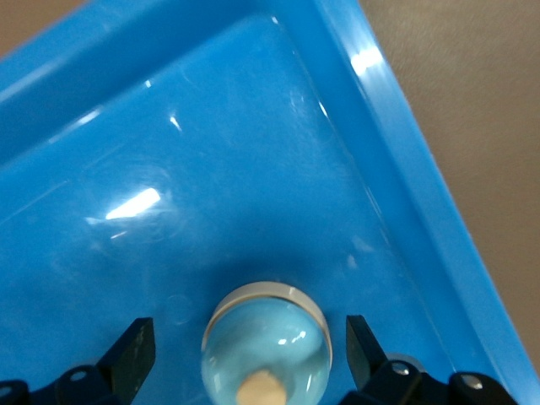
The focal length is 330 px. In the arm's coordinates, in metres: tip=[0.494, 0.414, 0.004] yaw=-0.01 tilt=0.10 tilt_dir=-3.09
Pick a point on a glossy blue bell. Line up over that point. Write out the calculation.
Glossy blue bell: at (266, 341)
Spot straight below the gripper: (250, 322)
Offset right in the picture ≈ 0.011 m
Offset up in the picture ≈ 0.005 m (measured parallel to the ground, though from here the point appears below the landing spot)
Picture right, in the arm's axes = (cos(yaw), sin(yaw)) = (cos(-0.01), sin(-0.01)) = (1.000, -0.010)
Picture up, in the arm's axes = (-sin(yaw), cos(yaw)) = (0.010, 1.000)
Move = offset right × picture right + offset up × picture up = 0.011 × (1.000, -0.010) + 0.005 × (0.010, 1.000) = (0.011, 0.005) m
Target = tip + move = (0.494, 0.414) + (0.011, 0.005) = (0.505, 0.419) m
Length of the move = √(0.011² + 0.005²) = 0.012 m
Lined up before moving (within 0.02 m)? 0.012 < 0.02, so yes
